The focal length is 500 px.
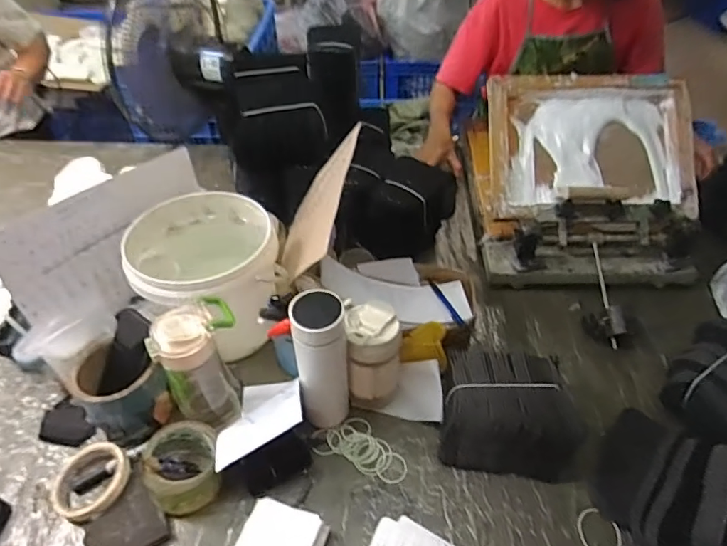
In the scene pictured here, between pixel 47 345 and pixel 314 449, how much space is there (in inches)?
15.02

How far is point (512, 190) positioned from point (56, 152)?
42.08 inches

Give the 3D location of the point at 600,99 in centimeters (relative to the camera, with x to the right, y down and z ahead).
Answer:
(42.5, -31.2, 88.5)

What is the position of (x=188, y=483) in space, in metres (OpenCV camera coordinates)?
(-0.210, 0.254, 0.614)

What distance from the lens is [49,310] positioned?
0.71m

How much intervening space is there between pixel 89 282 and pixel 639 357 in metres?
0.85

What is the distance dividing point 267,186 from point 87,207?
1.004 feet

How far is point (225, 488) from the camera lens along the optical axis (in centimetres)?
65.6

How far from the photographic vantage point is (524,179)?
90.4 centimetres

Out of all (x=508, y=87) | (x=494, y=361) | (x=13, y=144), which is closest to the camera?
(x=494, y=361)

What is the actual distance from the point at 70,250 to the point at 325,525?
51.1 centimetres

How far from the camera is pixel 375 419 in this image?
28.84 inches

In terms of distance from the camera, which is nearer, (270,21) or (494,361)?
(494,361)

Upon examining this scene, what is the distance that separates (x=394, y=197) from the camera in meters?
0.87

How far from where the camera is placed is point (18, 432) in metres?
0.73

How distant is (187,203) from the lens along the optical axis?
815mm

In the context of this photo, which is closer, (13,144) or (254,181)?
(254,181)

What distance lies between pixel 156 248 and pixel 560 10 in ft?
3.17

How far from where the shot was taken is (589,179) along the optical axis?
89.8cm

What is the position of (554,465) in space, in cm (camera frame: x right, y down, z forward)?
(24.4, 24.5, 63.3)

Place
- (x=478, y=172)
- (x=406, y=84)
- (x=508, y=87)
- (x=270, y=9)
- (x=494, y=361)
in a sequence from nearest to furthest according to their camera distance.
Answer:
(x=494, y=361) < (x=508, y=87) < (x=478, y=172) < (x=270, y=9) < (x=406, y=84)

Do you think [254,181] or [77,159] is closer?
[254,181]

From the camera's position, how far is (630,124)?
889mm
